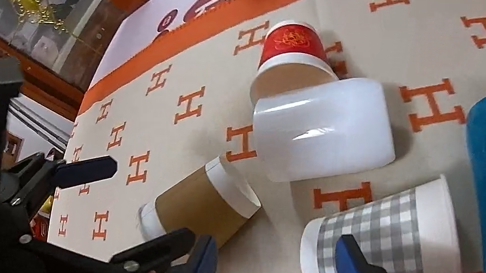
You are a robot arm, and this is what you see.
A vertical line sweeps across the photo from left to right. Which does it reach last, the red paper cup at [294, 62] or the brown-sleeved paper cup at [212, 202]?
the red paper cup
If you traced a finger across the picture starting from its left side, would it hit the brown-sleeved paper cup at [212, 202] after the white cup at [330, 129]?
no
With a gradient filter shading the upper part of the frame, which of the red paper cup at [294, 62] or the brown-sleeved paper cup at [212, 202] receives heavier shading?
the red paper cup
